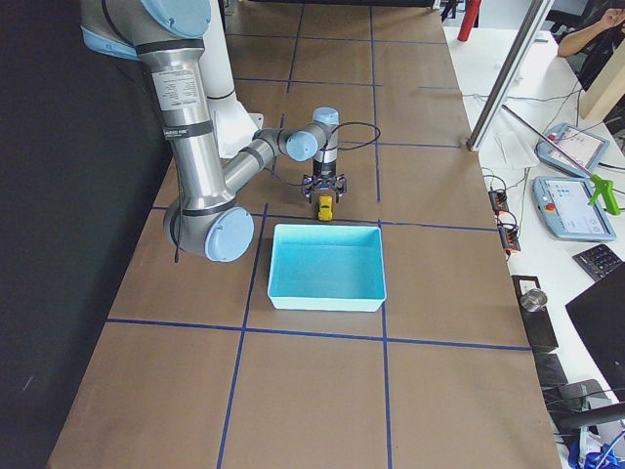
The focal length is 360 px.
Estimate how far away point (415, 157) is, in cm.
142.4
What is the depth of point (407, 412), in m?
0.901
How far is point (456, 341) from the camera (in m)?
1.006
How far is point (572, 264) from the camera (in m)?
1.262
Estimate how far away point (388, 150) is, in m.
1.444
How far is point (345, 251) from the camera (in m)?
1.167
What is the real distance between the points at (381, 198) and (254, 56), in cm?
109.2
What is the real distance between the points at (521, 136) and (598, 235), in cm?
55.9
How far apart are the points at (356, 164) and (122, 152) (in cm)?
83.4
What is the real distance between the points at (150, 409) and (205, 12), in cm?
90.0
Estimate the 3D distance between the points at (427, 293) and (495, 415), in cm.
34.7
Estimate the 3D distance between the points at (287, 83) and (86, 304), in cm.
124.0
